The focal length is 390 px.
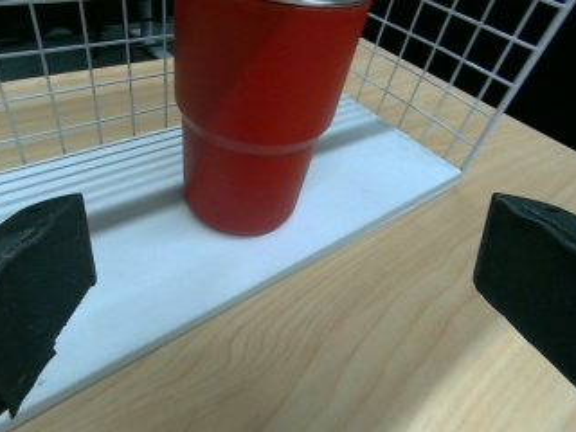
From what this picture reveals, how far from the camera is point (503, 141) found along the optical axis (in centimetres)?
44.3

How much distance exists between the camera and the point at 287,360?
208 mm

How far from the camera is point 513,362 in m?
0.24

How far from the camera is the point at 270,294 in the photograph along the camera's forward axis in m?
0.24

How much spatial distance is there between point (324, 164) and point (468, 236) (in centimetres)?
12.5

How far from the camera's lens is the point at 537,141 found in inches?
18.13

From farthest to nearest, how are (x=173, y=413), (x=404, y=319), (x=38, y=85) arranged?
(x=38, y=85) → (x=404, y=319) → (x=173, y=413)

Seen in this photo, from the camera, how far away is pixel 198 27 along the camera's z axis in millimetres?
162

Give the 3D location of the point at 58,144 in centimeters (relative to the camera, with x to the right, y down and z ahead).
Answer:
(-18.0, -5.6, 29.2)

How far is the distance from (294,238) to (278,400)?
0.321 feet

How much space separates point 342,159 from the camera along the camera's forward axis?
333 mm

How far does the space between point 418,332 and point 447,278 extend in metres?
0.06

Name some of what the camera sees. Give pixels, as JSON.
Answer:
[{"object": "red tumbler", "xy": [260, 108]}]

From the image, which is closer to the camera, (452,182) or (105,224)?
(105,224)

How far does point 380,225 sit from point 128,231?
0.18m

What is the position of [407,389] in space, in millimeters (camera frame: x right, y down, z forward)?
(63, 92, 211)

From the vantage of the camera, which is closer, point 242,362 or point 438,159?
point 242,362

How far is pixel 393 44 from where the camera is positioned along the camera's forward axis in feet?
2.88
